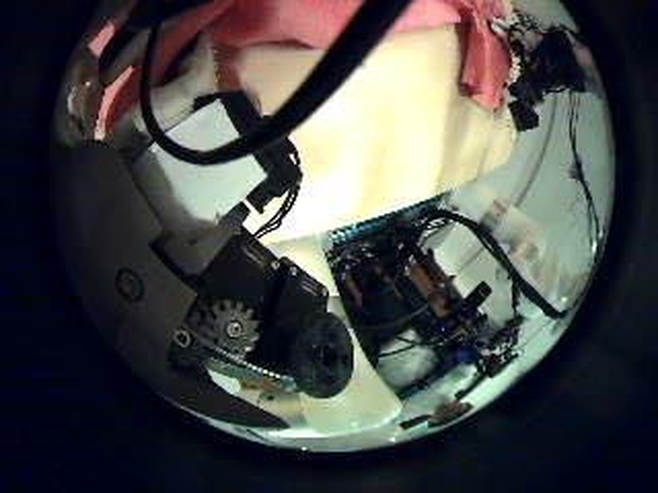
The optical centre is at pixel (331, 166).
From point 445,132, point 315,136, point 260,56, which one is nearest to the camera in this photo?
point 260,56

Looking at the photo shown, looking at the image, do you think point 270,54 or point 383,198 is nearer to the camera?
point 270,54

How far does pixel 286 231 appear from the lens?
17.3cm

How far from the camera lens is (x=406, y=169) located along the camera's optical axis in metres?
0.19

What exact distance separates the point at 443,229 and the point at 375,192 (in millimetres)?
1211

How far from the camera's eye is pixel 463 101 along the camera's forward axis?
0.17m

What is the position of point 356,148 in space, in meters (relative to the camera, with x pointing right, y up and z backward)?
(0.024, 0.017, -0.147)

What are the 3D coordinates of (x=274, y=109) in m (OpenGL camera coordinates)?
(-0.042, 0.041, -0.106)

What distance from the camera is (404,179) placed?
19.6 cm

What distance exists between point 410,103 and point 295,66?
11.5 centimetres

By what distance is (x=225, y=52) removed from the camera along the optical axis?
75 mm

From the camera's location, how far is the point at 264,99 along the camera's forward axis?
10.0 cm

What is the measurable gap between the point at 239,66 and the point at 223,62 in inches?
0.49

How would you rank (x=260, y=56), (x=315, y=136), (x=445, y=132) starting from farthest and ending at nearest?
(x=445, y=132)
(x=315, y=136)
(x=260, y=56)

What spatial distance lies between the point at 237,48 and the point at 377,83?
11.1 centimetres

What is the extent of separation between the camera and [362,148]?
0.15 m

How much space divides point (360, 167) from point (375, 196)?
0.180 ft

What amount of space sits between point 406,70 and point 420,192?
18.3cm

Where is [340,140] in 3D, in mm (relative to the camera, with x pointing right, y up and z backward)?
(8, 23, -137)

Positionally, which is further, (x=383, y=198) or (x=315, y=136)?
(x=383, y=198)

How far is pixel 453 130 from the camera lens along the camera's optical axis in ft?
0.61

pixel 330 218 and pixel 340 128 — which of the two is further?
pixel 330 218

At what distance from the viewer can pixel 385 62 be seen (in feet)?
0.37
